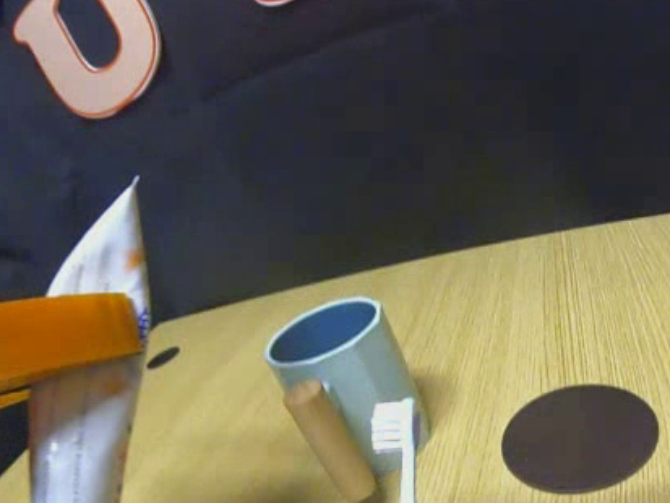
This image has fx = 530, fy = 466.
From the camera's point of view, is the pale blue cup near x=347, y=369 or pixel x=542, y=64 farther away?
Pixel x=542, y=64.
